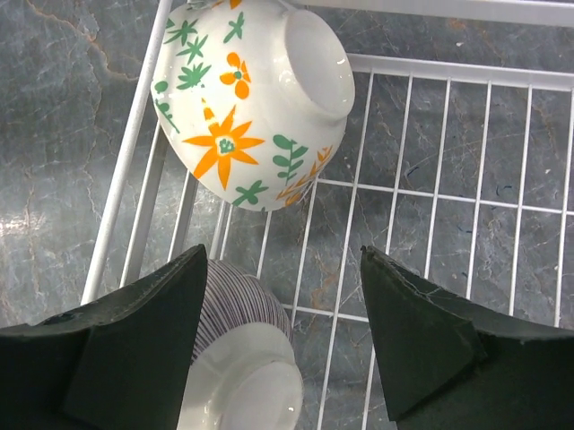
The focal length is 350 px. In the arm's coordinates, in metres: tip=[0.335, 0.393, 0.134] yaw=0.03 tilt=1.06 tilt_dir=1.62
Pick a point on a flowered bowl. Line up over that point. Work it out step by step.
Flowered bowl: at (254, 85)
Going straight down, the gripper lands at: (289, 265)
Error right in the picture ≈ -0.012 m
Error up in the picture ≈ 0.070 m
Picture right, in the arm's axes = (cos(yaw), sin(yaw)) = (cos(0.03), sin(0.03)) = (1.000, 0.030)
Picture up, in the arm's axes = (-sin(yaw), cos(yaw)) = (-0.030, 1.000)
Move = error right * picture right + error up * picture up = -0.012 * (1.000, 0.030) + 0.070 * (-0.030, 1.000) = (-0.014, 0.070) m
Goal = tip + move = (0.335, 0.393) + (-0.014, 0.070) = (0.321, 0.463) m
Distance to move = sqrt((-0.014)^2 + 0.070^2) = 0.071 m
Lined up before moving (within 0.02 m)? 0.071 >= 0.02, so no
